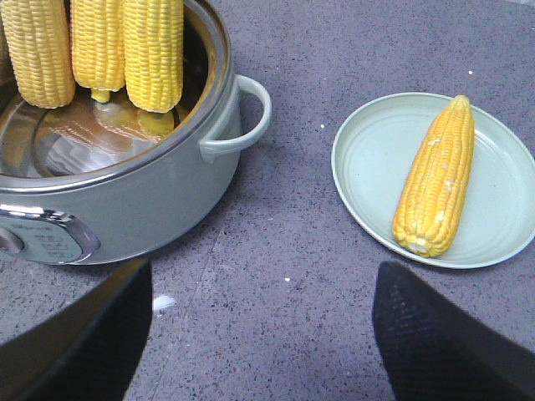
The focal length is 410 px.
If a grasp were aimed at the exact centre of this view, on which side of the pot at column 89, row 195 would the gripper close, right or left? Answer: right
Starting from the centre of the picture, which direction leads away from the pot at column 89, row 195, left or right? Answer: right
